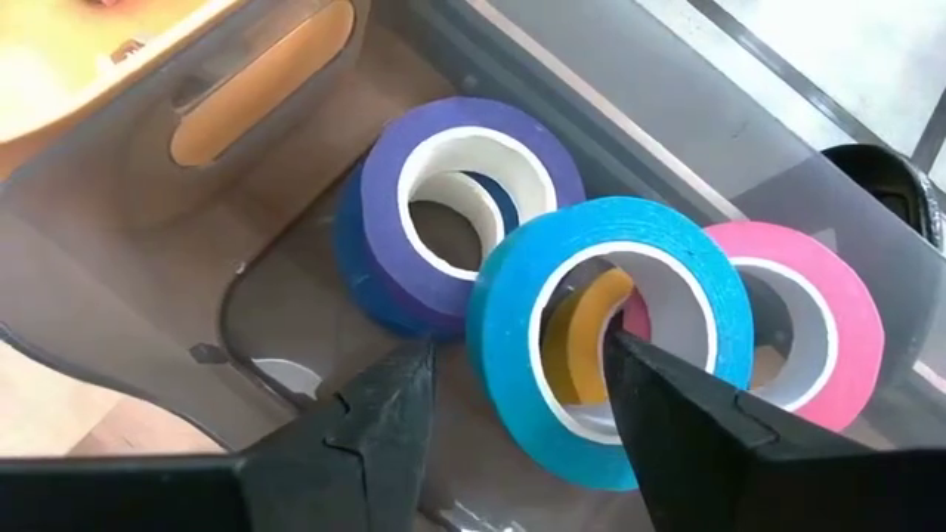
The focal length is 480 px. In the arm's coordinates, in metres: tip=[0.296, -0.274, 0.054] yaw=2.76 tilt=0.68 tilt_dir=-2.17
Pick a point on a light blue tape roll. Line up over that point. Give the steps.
Light blue tape roll: at (512, 334)
Where the gripper would land: (530, 346)
Error right in the image ~ -0.007 m
Error up in the image ~ 0.001 m
Image right, in the arm's axes = (cos(yaw), sin(yaw)) = (cos(2.76), sin(2.76)) = (-0.928, 0.372)
Image up, in the arm's axes = (-sin(yaw), cos(yaw)) = (-0.372, -0.928)
Move = error right * image right + error up * image up = -0.007 * (-0.928, 0.372) + 0.001 * (-0.372, -0.928) = (0.006, -0.004) m
Target = tip + move = (0.296, -0.274) + (0.006, -0.004) = (0.302, -0.278) m
Distance to move = sqrt(0.006**2 + (-0.004)**2) = 0.007 m
Already lined up (within 0.02 m)? 0.007 < 0.02, so yes
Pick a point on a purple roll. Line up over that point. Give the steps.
Purple roll: at (453, 201)
Where the gripper would land: (530, 346)
Error right in the image ~ -0.014 m
Error up in the image ~ 0.057 m
Image right, in the arm's axes = (cos(yaw), sin(yaw)) = (cos(2.76), sin(2.76)) = (-0.928, 0.372)
Image up, in the arm's axes = (-sin(yaw), cos(yaw)) = (-0.372, -0.928)
Move = error right * image right + error up * image up = -0.014 * (-0.928, 0.372) + 0.057 * (-0.372, -0.928) = (-0.008, -0.058) m
Target = tip + move = (0.296, -0.274) + (-0.008, -0.058) = (0.288, -0.332) m
Distance to move = sqrt((-0.008)**2 + (-0.058)**2) = 0.059 m
Already lined up (within 0.02 m)? 0.059 >= 0.02, so no
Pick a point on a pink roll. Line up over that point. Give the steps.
Pink roll: at (798, 325)
Where the gripper would land: (530, 346)
Error right in the image ~ 0.080 m
Error up in the image ~ 0.008 m
Image right, in the arm's axes = (cos(yaw), sin(yaw)) = (cos(2.76), sin(2.76)) = (-0.928, 0.372)
Image up, in the arm's axes = (-sin(yaw), cos(yaw)) = (-0.372, -0.928)
Move = error right * image right + error up * image up = 0.080 * (-0.928, 0.372) + 0.008 * (-0.372, -0.928) = (-0.077, 0.022) m
Target = tip + move = (0.296, -0.274) + (-0.077, 0.022) = (0.219, -0.252) m
Distance to move = sqrt((-0.077)**2 + 0.022**2) = 0.080 m
Already lined up (within 0.02 m)? 0.080 >= 0.02, so no
